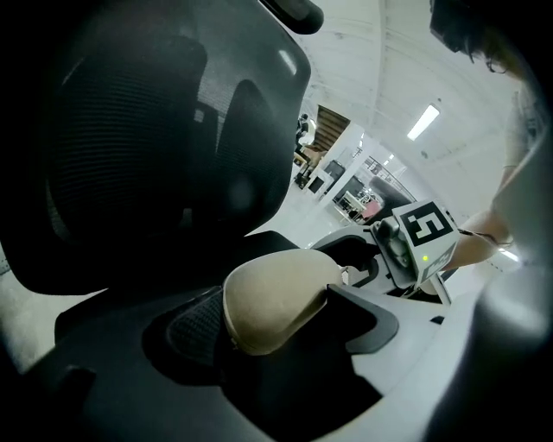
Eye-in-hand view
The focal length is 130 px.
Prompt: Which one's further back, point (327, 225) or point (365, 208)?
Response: Point (365, 208)

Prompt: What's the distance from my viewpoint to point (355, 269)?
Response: 0.21m

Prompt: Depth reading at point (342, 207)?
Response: 3.77m

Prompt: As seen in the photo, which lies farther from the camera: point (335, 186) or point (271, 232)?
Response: Point (335, 186)

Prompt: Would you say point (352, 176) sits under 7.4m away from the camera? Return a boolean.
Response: True

